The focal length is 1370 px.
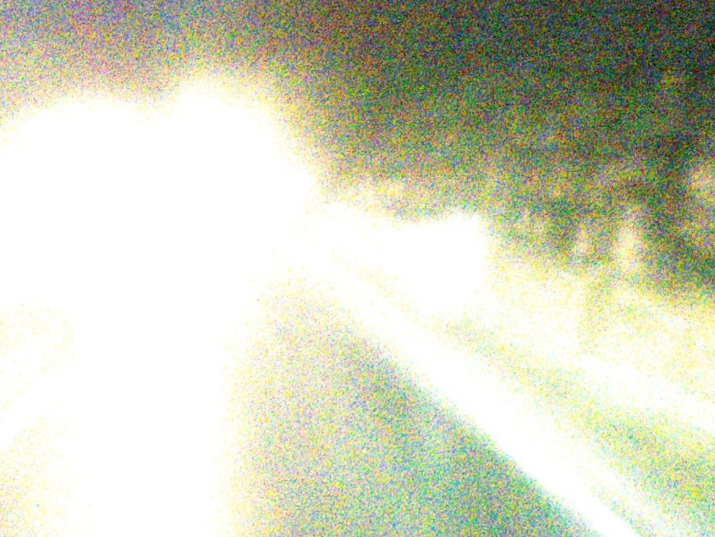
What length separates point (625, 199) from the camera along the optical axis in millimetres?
11761

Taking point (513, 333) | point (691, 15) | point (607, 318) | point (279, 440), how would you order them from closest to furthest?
point (279, 440) → point (691, 15) → point (607, 318) → point (513, 333)

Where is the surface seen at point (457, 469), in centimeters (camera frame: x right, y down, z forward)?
(57, 110, 801)

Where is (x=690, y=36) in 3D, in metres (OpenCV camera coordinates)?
(2.61, -1.73, 10.74)

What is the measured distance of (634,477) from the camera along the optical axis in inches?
293

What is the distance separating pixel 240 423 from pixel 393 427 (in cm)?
108

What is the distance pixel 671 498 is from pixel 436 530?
1.20 m

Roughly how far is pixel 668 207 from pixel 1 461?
17.9 feet

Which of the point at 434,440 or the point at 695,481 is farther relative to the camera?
the point at 434,440

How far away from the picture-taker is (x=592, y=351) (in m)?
11.6

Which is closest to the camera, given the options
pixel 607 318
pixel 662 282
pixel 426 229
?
pixel 662 282

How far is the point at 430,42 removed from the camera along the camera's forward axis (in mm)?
55351

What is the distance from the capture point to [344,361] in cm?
1336

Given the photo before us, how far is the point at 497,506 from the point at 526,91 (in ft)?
33.6

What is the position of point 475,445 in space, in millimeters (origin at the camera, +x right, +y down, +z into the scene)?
(751, 1063, 8793)

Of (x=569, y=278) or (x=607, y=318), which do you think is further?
(x=569, y=278)

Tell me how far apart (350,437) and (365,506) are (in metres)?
2.04

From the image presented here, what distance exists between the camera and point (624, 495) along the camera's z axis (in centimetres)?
717

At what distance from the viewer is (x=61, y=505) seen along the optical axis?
6.94 m

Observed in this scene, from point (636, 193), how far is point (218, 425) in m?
4.25

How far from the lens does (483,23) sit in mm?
36803

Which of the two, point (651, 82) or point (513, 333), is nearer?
point (651, 82)

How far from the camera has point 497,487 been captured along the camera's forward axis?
24.9 ft
